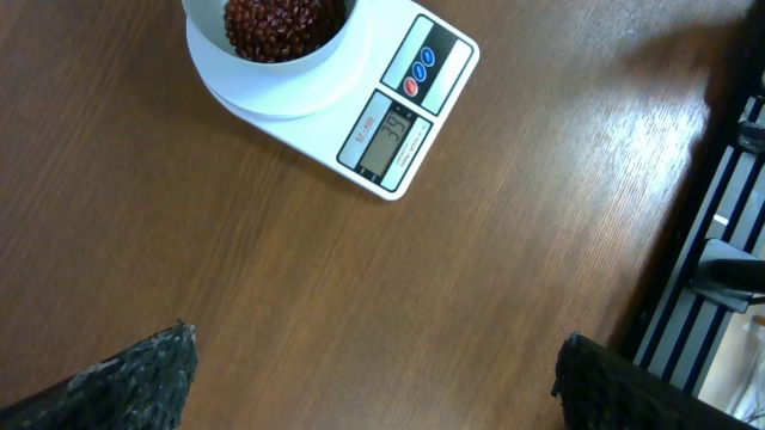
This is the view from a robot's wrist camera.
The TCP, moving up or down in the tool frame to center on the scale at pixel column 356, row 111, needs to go 10 millimeters up.
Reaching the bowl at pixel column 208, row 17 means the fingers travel 123 millimeters left, 79 millimeters up and 235 millimeters forward.
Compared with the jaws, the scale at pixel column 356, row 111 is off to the left.
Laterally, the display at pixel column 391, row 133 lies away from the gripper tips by 7 millimeters right.
